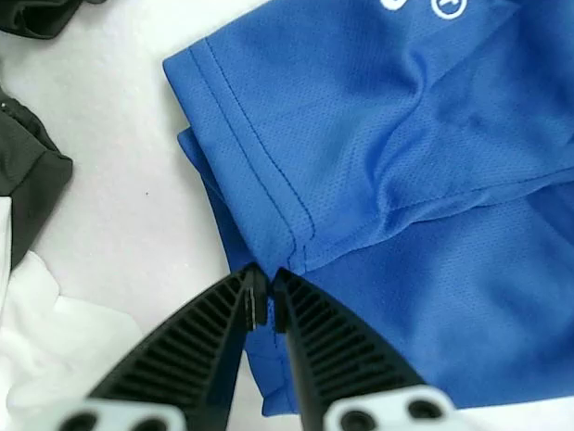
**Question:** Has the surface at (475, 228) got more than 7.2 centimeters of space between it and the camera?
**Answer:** Yep.

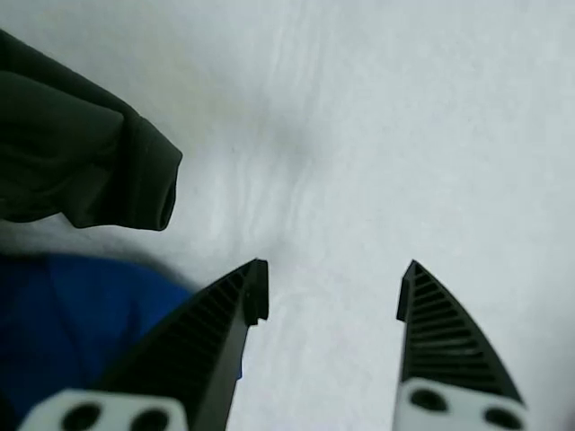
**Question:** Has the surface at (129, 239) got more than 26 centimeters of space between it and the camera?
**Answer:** Nope.

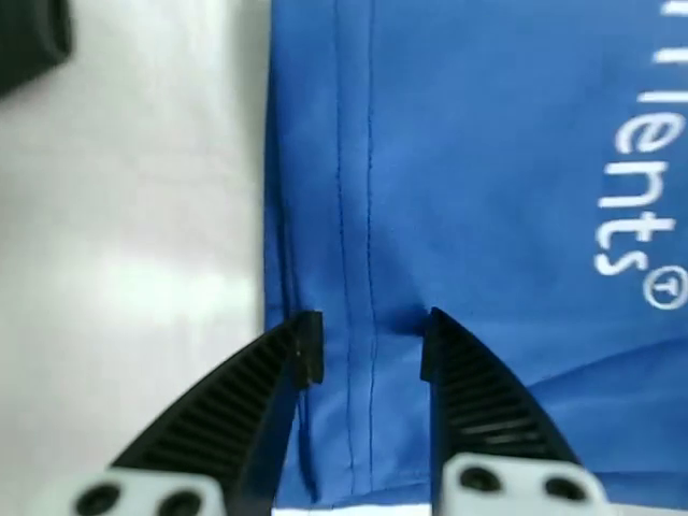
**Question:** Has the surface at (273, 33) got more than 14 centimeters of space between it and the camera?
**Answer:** Nope.

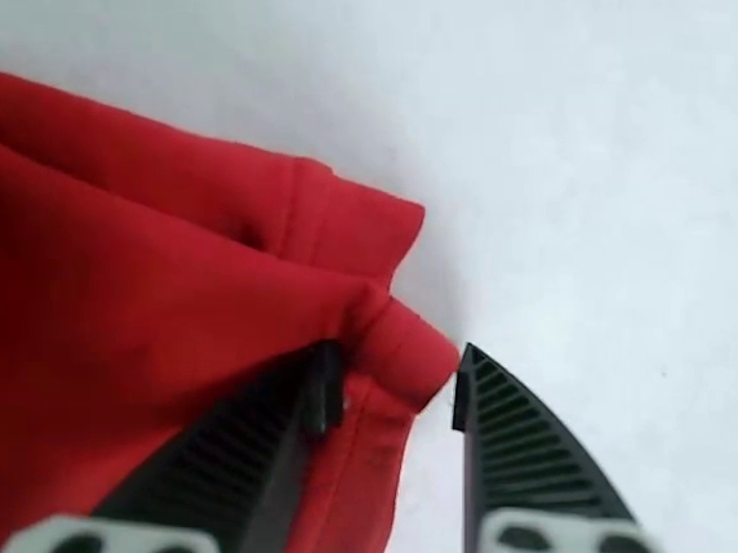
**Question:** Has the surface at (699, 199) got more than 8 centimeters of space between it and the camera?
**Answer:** Yep.

